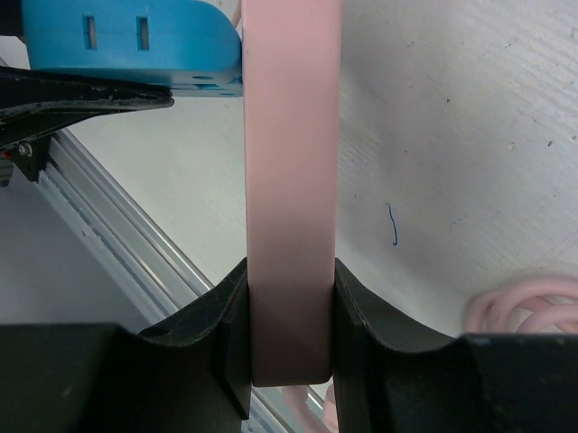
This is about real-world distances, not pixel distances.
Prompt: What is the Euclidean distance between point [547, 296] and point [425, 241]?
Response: 5.9 cm

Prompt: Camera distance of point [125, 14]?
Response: 8.3 cm

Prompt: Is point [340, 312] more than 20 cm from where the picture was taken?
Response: nope

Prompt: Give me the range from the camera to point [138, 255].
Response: 31.7 cm

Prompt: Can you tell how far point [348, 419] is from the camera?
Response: 9.6 cm

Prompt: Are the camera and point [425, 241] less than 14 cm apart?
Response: nope

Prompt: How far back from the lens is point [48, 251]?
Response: 41.0 cm

